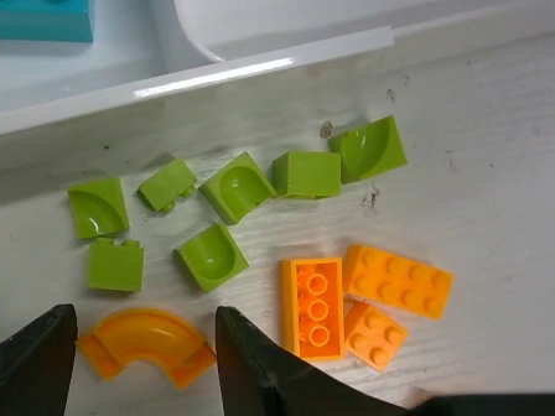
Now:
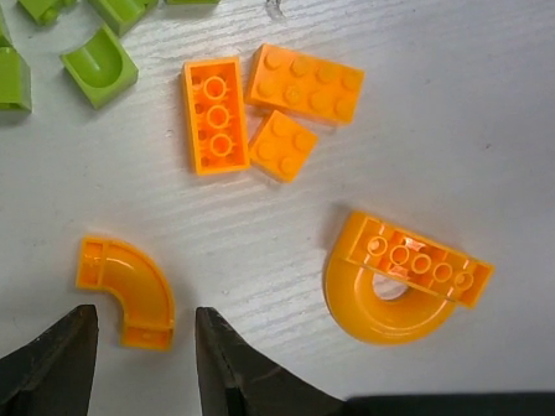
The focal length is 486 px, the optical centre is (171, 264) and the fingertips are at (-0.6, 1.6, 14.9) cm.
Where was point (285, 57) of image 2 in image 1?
[381, 257]
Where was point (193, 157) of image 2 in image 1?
[292, 344]
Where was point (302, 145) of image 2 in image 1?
[394, 338]
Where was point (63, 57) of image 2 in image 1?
[179, 247]
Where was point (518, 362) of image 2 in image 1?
out of view
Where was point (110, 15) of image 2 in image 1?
[226, 212]
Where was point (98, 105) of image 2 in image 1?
[206, 290]
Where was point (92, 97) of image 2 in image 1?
[203, 285]
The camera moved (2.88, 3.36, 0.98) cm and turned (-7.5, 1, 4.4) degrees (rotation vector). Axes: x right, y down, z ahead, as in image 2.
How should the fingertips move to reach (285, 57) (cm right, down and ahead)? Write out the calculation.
Same point in image 1: (381, 257)
Lens distortion: small
Without the rotation = (381, 257) rotated by (7.5, -1, -4.4) degrees = (370, 177)
Shift in y = 177 − 57 = 120 px
Pixels from centre = 177 − 264 = -87 px
Depth = (focal length × move down − pixels from centre × move ahead) ÷ shift = (486 × 3.36 − (-87) × 0.98) ÷ 120 = (1632.96 − (-85.26)) ÷ 120 = 1718.22 ÷ 120 = 14.3 cm
Right of the camera = (x − centre x) × depth ÷ focal length = (285 − 171) × 14.3 ÷ 486 = 3.4 cm
Down from the camera = (y − centre y) × depth ÷ focal length = (57 − 264) × 14.3 ÷ 486 = -6.1 cm
From the fingertips = (right, down, depth) − fingertips = (3.4, -6.1, 14.3) − (-0.6, 1.6, 14.9) = (4.0, -7.7, -0.6) cm
Would closing now pinch that exact spot? no
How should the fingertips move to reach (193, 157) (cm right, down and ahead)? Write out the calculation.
Same point in image 1: (292, 344)
Lens distortion: small
Without the rotation = (292, 344) rotated by (7.5, -1, -4.4) degrees = (285, 271)
Shift in y = 271 − 157 = 114 px
Pixels from centre = 271 − 264 = 7 px
Depth = (focal length × move down − pixels from centre × move ahead) ÷ shift = (486 × 3.36 − 7 × 0.98) ÷ 114 = (1632.96 − 6.86) ÷ 114 = 1626.1 ÷ 114 = 14.3 cm
Right of the camera = (x − centre x) × depth ÷ focal length = (193 − 171) × 14.3 ÷ 486 = 0.6 cm
Down from the camera = (y − centre y) × depth ÷ focal length = (157 − 264) × 14.3 ÷ 486 = -3.1 cm
From the fingertips = (right, down, depth) − fingertips = (0.6, -3.1, 14.3) − (-0.6, 1.6, 14.9) = (1.2, -4.7, -0.6) cm
Would closing now pinch that exact spot? no
